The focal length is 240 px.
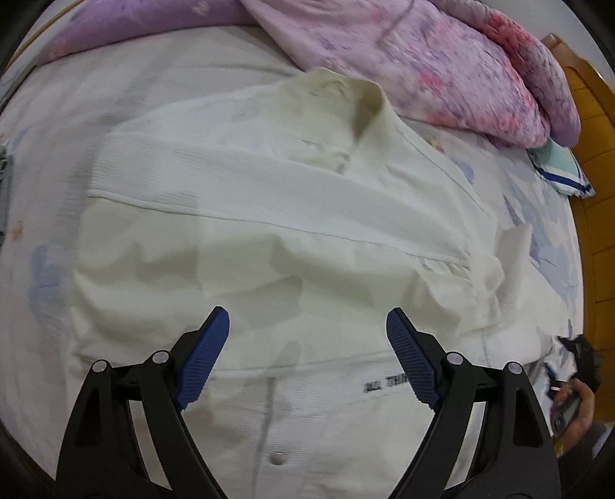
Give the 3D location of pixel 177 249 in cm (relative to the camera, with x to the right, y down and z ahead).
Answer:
(-10.5, 0.1, 16.8)

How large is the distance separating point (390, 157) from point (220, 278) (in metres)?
0.21

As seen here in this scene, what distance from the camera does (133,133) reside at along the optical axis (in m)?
0.18

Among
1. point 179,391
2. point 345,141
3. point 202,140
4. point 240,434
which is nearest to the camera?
point 179,391

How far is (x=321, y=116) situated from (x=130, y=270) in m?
0.24

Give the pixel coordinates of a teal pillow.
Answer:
(561, 169)

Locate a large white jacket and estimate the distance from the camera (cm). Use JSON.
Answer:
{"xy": [268, 215], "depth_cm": 19.2}

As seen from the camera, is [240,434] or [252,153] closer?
[240,434]

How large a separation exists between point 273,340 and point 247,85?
274 mm

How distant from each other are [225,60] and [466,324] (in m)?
0.45

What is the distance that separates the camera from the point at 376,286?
198 mm

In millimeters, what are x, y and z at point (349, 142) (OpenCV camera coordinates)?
(43, -113, 231)

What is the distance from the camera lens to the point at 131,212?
6.45 inches

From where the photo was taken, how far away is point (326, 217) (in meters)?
0.20

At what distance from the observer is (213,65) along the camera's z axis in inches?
8.82

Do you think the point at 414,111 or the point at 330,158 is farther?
the point at 414,111

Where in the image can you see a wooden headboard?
(601, 224)

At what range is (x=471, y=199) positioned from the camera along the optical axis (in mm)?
260

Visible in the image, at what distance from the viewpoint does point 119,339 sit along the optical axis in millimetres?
137

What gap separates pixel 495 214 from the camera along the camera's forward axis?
0.27 metres
